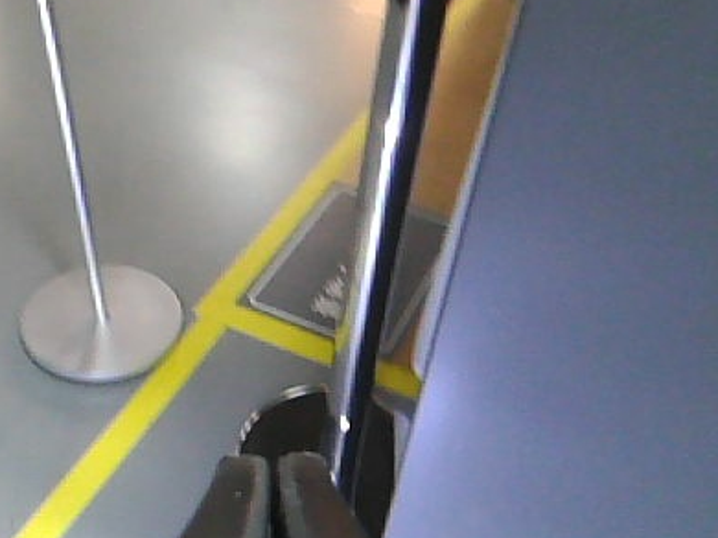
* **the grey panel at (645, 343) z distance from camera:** 0.5 m
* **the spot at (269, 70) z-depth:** 2.3 m
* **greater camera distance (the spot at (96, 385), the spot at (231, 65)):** the spot at (231, 65)
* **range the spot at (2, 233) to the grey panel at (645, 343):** 1.5 m
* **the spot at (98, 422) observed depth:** 1.4 m
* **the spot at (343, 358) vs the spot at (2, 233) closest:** the spot at (343, 358)
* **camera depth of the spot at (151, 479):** 1.3 m
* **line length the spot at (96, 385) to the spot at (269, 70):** 1.1 m
